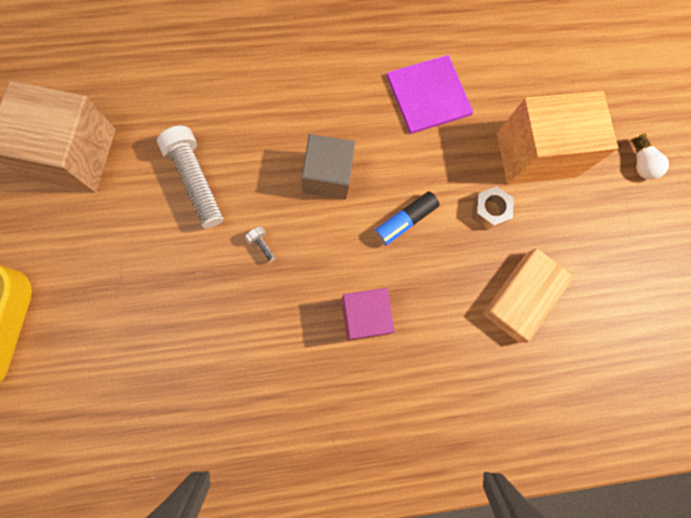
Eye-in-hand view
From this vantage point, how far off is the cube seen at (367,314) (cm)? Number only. 32.1
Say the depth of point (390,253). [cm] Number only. 36.0
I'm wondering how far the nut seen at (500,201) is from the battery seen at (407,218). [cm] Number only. 7.3
